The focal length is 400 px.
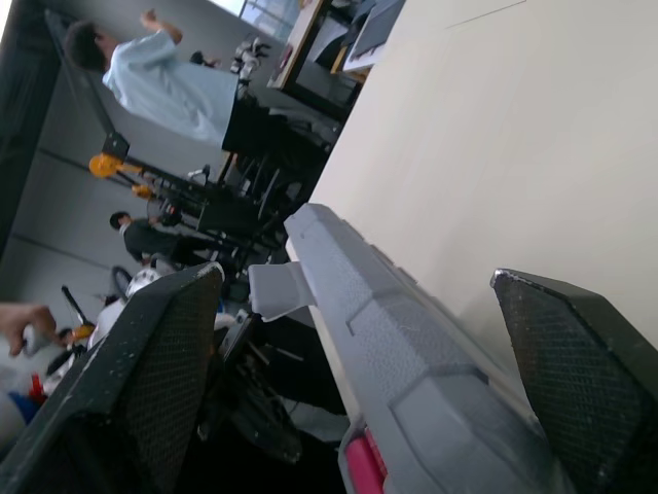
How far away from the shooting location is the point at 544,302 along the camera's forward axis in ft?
0.252

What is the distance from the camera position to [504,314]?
9.4 cm

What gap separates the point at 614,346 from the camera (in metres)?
0.061

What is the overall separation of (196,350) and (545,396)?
0.069 m

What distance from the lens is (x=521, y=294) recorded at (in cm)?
8.6

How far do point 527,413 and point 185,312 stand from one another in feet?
0.244

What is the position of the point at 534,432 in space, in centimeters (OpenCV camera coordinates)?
(4.1, 3.8, 8.2)

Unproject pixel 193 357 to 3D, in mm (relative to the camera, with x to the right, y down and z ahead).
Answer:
(-28, 21, 80)

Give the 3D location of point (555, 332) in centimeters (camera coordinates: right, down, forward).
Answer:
(4.1, 1.5, 7.4)

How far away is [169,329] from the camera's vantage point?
0.224 feet

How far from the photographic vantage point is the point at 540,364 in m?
0.079

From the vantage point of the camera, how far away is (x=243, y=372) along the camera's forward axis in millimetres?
272

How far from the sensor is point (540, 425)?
3.30 inches

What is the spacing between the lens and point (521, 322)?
0.283 feet
